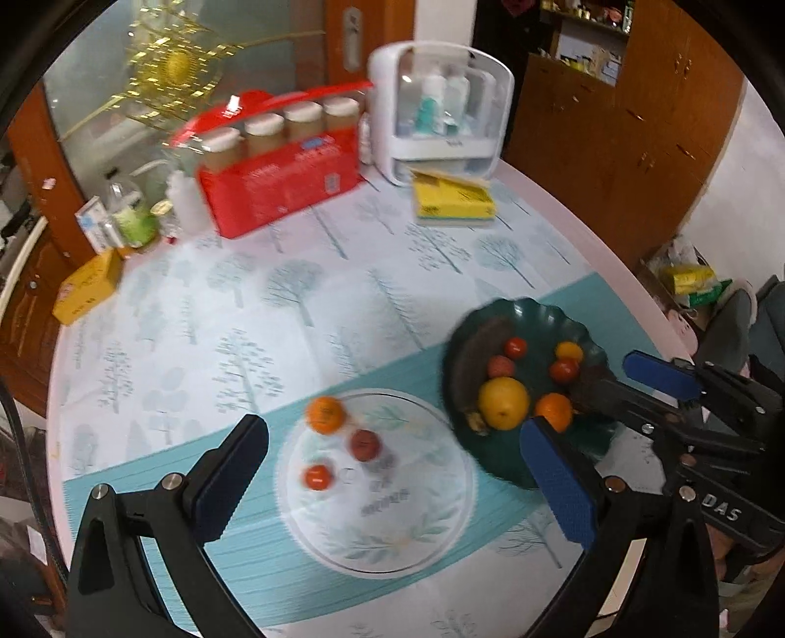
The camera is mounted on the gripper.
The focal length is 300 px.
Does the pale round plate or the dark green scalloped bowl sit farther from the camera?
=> The dark green scalloped bowl
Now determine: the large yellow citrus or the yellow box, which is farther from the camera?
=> The yellow box
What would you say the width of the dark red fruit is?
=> 3.2 centimetres
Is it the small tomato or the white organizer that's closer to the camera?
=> The small tomato
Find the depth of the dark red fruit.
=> 27.2 centimetres
